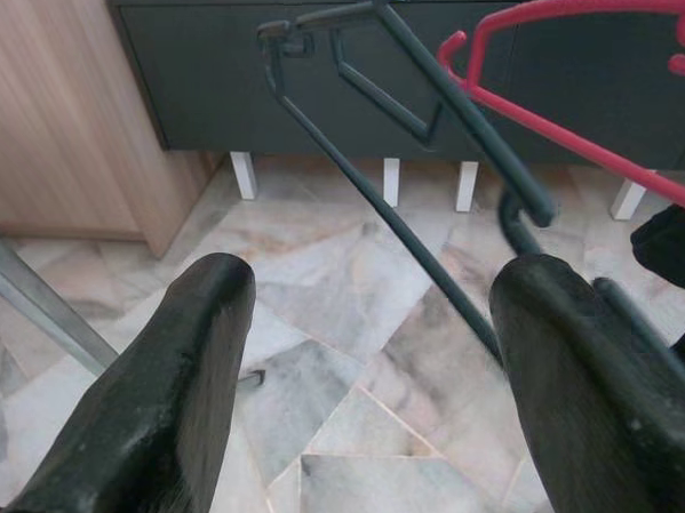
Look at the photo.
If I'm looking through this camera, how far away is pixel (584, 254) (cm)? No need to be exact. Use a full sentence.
The distance between the lens and pixel (584, 254) is 103 centimetres.
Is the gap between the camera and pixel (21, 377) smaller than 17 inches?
no
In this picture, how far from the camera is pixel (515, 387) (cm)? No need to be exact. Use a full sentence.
Pixel (515, 387) lies at roughly 10 centimetres from the camera.
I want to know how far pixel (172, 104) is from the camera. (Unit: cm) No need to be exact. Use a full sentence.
Looking through the camera, pixel (172, 104) is about 96 centimetres away.
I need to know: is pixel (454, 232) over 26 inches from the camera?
yes
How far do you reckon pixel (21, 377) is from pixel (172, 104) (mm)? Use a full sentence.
distance from pixel (21, 377) to pixel (172, 104) is roughly 614 millimetres
